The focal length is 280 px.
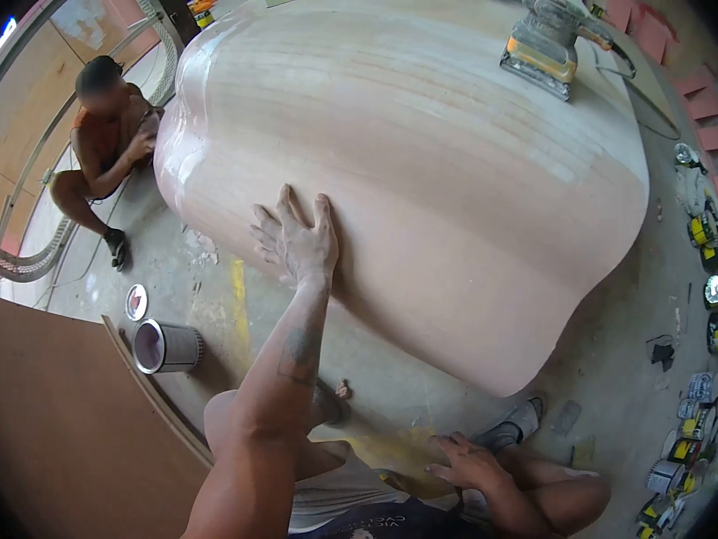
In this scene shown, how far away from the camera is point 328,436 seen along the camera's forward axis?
0.691 m

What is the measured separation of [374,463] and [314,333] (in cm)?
57.2

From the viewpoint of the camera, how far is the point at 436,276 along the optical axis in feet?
1.228

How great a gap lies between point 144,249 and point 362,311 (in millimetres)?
1032

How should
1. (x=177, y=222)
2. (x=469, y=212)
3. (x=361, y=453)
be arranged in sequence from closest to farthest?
(x=469, y=212), (x=361, y=453), (x=177, y=222)

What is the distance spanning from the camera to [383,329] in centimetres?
43.2

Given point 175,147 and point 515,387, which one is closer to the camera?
point 515,387

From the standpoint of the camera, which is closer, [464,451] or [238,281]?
[464,451]

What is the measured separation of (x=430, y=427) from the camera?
66.3 centimetres

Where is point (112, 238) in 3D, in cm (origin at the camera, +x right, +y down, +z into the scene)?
(-109.3, -13.3, 84.9)

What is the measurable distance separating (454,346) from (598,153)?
34.4 centimetres

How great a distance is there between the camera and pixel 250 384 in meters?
0.262

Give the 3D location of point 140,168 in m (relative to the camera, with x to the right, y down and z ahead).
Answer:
(-1.157, -0.528, 1.042)

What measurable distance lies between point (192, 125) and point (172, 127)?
0.388 ft

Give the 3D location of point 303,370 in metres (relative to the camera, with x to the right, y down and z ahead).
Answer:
(-0.064, 0.116, 0.299)

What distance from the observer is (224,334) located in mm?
784

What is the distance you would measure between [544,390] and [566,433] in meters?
0.187

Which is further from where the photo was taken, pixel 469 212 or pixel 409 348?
pixel 409 348

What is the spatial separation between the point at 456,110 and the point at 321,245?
250mm

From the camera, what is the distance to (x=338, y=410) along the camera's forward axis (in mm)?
685

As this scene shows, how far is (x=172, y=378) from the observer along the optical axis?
751 mm

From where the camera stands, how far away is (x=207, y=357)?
0.769 meters

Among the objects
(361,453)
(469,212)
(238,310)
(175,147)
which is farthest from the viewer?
(238,310)
